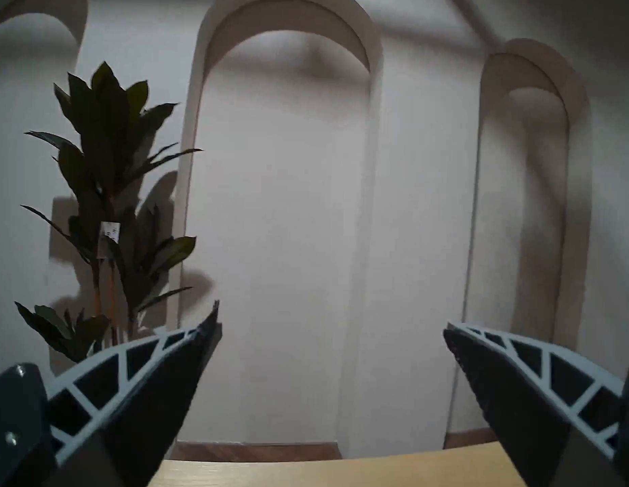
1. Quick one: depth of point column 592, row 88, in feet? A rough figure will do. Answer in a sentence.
The picture puts point column 592, row 88 at a depth of 5ft.
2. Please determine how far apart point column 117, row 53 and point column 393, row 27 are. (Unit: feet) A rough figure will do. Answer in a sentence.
The real-world distance between point column 117, row 53 and point column 393, row 27 is approximately 4ft.
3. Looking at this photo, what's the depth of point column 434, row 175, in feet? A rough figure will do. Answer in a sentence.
From where the picture was taken, point column 434, row 175 is about 5ft away.
